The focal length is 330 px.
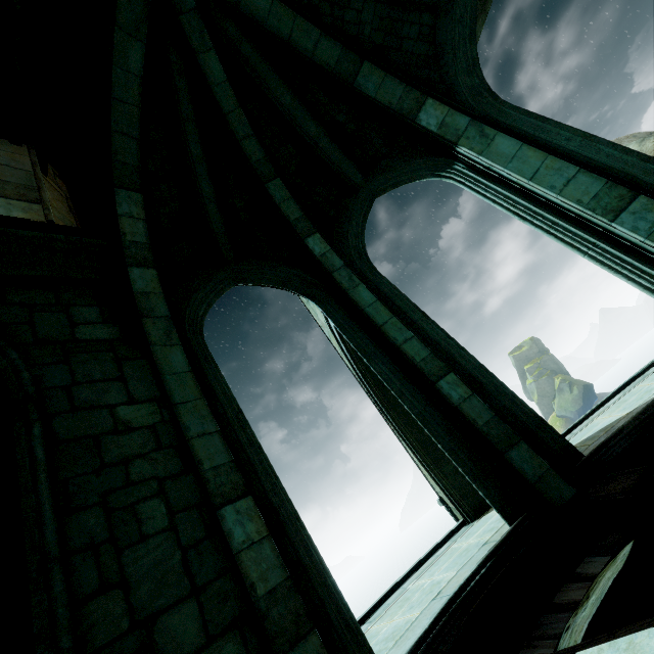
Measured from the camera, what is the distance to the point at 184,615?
94.9 inches

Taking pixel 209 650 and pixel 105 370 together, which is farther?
pixel 105 370

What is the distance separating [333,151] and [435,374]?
487 centimetres

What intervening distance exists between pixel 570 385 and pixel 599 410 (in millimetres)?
64194

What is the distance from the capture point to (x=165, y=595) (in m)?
2.45

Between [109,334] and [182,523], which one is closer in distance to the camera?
[182,523]

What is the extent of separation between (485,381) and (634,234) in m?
2.61

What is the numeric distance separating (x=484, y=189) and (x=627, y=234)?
222cm

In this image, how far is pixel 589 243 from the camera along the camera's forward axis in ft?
15.5

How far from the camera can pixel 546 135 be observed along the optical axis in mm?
4895

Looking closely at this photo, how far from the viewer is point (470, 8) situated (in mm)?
5242

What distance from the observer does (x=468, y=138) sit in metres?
5.37

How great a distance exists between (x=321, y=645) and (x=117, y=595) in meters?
1.60

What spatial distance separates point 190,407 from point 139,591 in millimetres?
1685

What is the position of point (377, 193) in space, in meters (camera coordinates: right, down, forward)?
(1.06, -2.79, 6.84)

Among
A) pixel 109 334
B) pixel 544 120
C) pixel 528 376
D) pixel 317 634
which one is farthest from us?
pixel 528 376

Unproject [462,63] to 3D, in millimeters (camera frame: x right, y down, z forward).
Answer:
(2287, -4445, 5523)

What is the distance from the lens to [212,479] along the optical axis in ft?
10.5

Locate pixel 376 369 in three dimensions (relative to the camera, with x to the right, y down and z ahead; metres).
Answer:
(0.81, 0.69, 5.32)

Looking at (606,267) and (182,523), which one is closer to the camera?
(182,523)

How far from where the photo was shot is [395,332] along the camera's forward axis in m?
5.23

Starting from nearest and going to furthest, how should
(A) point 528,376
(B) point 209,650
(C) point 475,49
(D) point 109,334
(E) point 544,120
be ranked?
(B) point 209,650
(D) point 109,334
(E) point 544,120
(C) point 475,49
(A) point 528,376

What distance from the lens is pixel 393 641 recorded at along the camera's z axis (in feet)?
12.3
